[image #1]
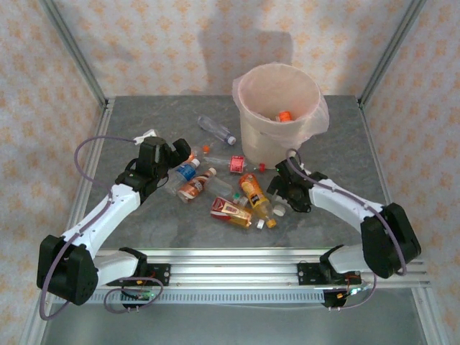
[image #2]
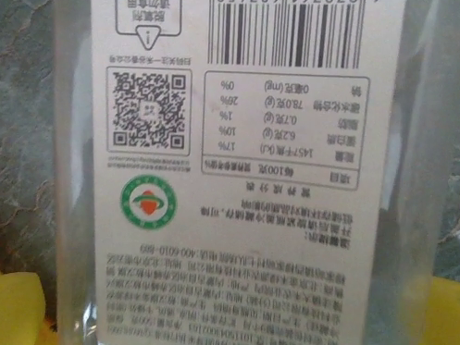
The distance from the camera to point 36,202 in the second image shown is 14.5 centimeters.
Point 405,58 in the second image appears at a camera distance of 11.1 centimeters.
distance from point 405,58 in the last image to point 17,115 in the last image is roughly 14.2 centimeters
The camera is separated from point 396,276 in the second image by 12.3 centimeters.
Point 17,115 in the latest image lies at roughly 13.9 centimeters from the camera.
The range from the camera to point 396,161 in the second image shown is 11.7 centimeters.
